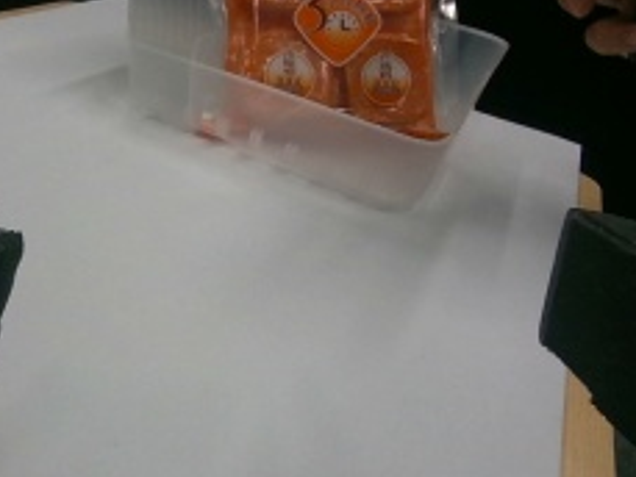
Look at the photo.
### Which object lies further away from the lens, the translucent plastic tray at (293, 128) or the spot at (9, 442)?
The translucent plastic tray at (293, 128), I'd say.

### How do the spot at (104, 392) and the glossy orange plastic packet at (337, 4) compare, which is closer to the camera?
The spot at (104, 392) is closer.

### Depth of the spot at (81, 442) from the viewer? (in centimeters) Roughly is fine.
It's roughly 19 centimeters from the lens.

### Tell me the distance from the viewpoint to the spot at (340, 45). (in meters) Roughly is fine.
Roughly 0.40 meters from the viewpoint.

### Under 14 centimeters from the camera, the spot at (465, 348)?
No

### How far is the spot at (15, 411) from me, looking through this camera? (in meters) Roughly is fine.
0.19 meters from the camera.

